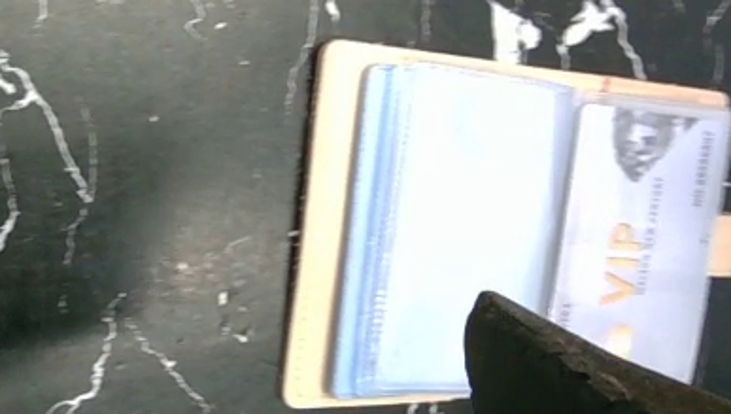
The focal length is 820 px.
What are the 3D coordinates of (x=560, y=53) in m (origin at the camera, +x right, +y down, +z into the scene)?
(0.059, -0.048, 0.268)

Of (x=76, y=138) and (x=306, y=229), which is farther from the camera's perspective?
(x=306, y=229)

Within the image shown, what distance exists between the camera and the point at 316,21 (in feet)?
0.73

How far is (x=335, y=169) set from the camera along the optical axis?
0.743 feet

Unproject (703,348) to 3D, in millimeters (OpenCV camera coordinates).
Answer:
(123, 53, 325)

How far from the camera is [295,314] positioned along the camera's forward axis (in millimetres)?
229

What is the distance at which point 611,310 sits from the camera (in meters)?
0.28

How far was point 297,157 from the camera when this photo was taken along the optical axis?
226 mm

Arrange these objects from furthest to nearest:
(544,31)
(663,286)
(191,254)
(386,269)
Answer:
(663,286), (544,31), (386,269), (191,254)

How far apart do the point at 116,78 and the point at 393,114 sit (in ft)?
0.25

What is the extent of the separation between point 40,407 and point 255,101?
0.10 meters

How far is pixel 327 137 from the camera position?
0.22 m

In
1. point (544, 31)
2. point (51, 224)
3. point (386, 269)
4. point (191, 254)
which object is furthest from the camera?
point (544, 31)

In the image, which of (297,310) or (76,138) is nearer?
(76,138)

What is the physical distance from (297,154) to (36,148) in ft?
0.23

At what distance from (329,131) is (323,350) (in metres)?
0.06

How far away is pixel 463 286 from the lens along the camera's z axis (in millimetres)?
247

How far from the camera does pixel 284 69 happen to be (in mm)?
220

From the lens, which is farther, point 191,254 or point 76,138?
point 191,254

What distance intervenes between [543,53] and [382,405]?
0.391 feet

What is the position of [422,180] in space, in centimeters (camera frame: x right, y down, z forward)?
(1.5, -0.7, 23.5)

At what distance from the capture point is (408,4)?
237 mm

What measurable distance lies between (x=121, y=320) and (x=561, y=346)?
0.13m
